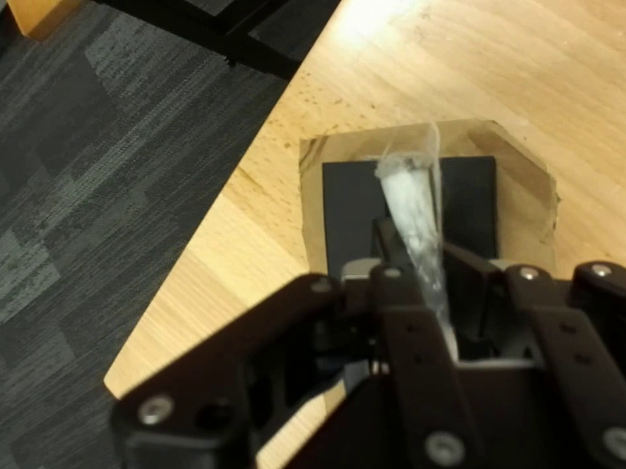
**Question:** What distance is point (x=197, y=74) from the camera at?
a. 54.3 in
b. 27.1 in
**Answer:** a.

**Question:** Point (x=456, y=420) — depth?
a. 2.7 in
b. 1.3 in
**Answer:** a.

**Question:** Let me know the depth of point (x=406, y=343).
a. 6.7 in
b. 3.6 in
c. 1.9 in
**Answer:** b.

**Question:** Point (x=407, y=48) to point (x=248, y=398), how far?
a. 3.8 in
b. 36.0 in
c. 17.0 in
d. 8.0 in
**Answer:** d.

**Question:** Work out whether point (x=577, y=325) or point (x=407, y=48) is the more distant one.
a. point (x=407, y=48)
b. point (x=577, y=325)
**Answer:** a.

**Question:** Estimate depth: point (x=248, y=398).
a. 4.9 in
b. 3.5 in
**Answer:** b.

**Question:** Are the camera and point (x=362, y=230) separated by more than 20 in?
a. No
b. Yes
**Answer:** a.

